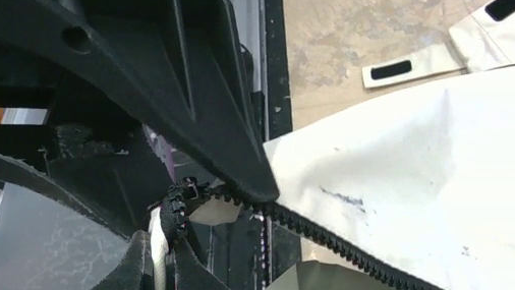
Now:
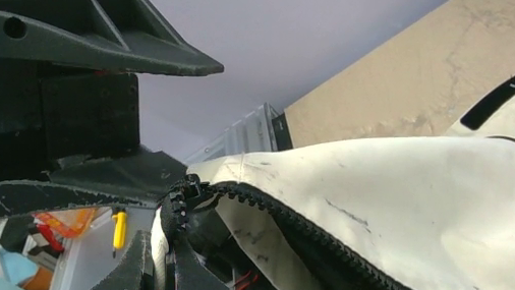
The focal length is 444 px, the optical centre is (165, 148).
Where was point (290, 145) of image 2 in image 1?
[280, 9]
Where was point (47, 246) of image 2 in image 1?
out of view
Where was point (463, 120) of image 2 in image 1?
[487, 9]
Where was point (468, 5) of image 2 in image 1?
out of view
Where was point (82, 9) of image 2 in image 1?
moved
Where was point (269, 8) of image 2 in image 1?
out of view
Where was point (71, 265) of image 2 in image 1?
hidden
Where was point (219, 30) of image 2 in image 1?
out of view
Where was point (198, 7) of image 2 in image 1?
out of view
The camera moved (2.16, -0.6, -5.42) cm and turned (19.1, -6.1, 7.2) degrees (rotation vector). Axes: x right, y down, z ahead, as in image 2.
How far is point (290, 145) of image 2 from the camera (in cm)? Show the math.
Same point in image 1: (280, 9)
Lens distortion: small
With the camera's turn undone = (280, 9) rotated by (-19.1, 6.1, -7.2) degrees = (316, 143)
Shift in x = 316 - 290 = 26 px
Pixels from centre = 316 - 165 = 151 px
Depth = (focal length * move right - pixels from centre * move ahead) / shift = (444 * 2.16 - 151 * (-5.42)) / 26 = (959.04 - (-818.42)) / 26 = 1777.46 / 26 = 68.4 cm
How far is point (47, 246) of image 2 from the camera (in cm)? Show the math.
Same point in image 1: out of view, so can't triangulate
Depth by eye ≈ 104.7 cm
